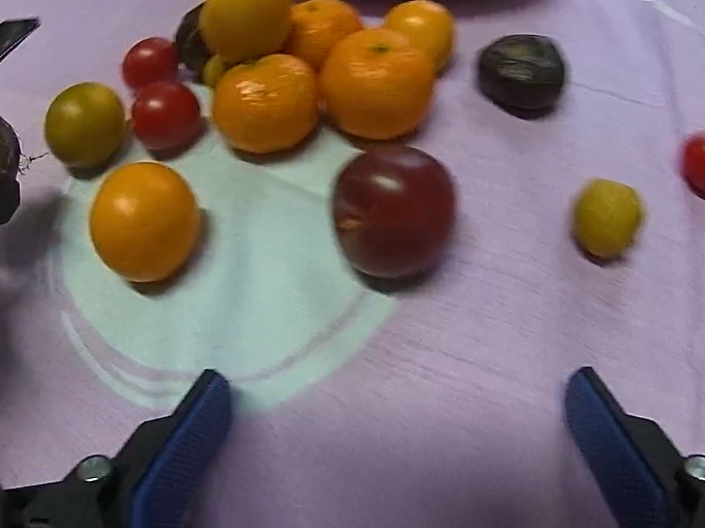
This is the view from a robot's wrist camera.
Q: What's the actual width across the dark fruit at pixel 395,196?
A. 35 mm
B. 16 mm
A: A
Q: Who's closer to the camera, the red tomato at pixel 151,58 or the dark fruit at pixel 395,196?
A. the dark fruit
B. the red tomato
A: A
